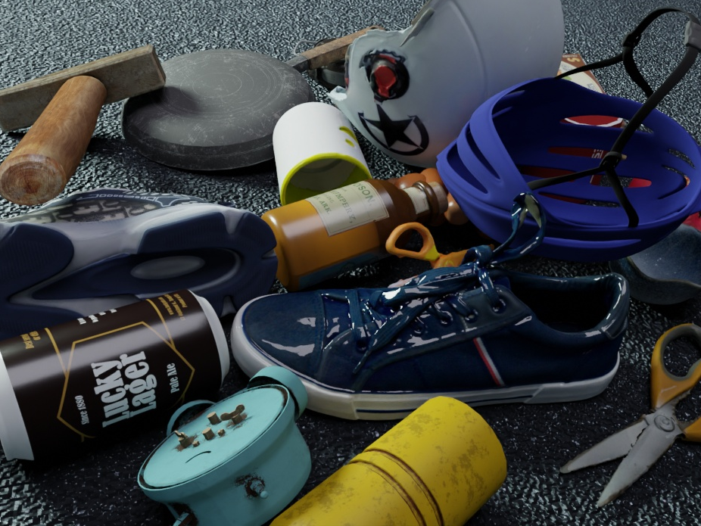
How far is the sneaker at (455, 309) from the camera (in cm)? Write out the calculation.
Edge pixels: (309, 409), (628, 284)
Actual span across the view ≈ 24.5 cm
Span in the image = √((628 - 309)² + (409 - 284)²) = 343 px
Focal length ≈ 690 px
Depth = focal length × actual span / span in the image = 690 × 24.5 / 343 = 49.3 cm
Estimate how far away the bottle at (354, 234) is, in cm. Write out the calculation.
Edge pixels: (275, 252), (447, 197)
Actual span across the view ≈ 15.1 cm
Span in the image = √((447 - 275)² + (252 - 197)²) = 181 px
Depth = focal length × actual span / span in the image = 690 × 15.1 / 181 = 57.6 cm
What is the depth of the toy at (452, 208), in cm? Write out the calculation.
Edge pixels: (387, 180), (490, 240)
Actual span across the view ≈ 11.5 cm
Span in the image = √((490 - 387)² + (240 - 180)²) = 119 px
Depth = focal length × actual span / span in the image = 690 × 11.5 / 119 = 66.7 cm
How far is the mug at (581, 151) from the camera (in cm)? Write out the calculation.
Edge pixels: (617, 116), (568, 201)
Actual span across the view ≈ 10.8 cm
Span in the image = √((617 - 568)² + (201 - 116)²) = 98 px
Depth = focal length × actual span / span in the image = 690 × 10.8 / 98 = 76.0 cm
